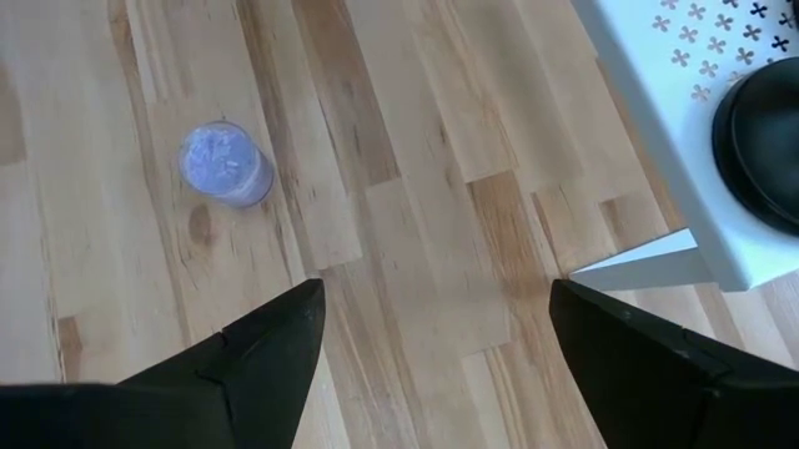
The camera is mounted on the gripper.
Operator: distance gripper fingertips→the white stand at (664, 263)? Use a full sentence.
Robot: The gap from the gripper tips to the white stand is around 12.8 cm.
